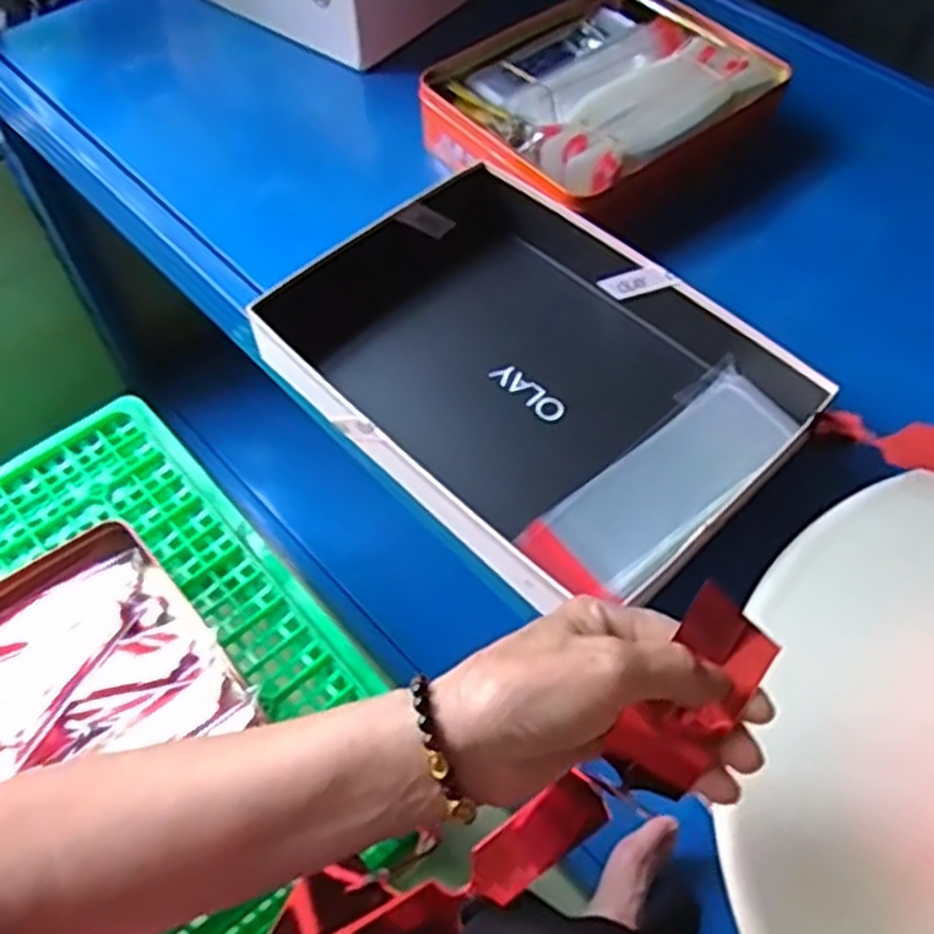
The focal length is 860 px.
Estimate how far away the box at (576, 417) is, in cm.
57.2
